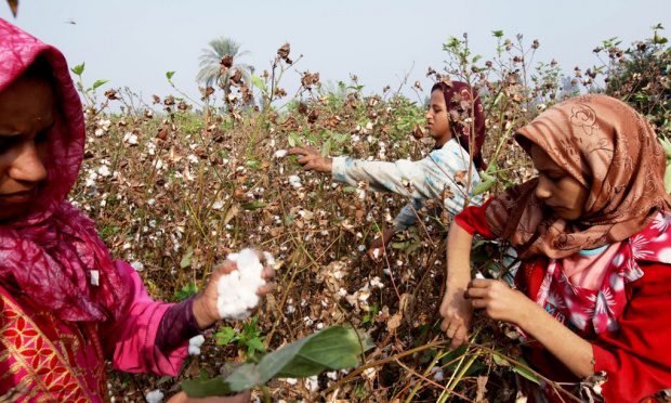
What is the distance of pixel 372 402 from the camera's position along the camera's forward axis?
1.54 metres

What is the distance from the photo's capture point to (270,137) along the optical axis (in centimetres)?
256

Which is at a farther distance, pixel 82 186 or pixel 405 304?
pixel 82 186

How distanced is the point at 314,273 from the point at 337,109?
2276mm

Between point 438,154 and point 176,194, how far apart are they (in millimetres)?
1159

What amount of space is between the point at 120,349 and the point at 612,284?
111 cm

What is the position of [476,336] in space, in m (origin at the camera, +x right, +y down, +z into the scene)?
(0.38, 0.36, 1.38)

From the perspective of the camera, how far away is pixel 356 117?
3543 millimetres

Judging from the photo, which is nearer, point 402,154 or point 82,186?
point 82,186

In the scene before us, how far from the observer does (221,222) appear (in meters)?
1.65

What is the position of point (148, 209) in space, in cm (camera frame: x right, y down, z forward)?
(-81, 4, 221)

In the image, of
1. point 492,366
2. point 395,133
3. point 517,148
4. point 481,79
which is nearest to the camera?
point 492,366

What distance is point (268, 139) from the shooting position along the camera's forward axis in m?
2.59

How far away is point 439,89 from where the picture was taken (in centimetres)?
254

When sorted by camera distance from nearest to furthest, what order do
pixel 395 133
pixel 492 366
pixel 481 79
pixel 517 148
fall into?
pixel 492 366
pixel 481 79
pixel 517 148
pixel 395 133

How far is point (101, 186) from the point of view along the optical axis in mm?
2170

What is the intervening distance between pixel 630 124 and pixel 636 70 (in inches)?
145

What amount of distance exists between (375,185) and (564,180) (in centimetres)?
97

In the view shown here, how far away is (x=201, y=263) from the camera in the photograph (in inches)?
67.3

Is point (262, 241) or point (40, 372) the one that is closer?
point (40, 372)

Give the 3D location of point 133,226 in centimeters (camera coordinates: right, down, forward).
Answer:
(-86, 11, 218)

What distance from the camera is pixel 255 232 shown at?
6.99 ft

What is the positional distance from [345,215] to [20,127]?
1.72 metres
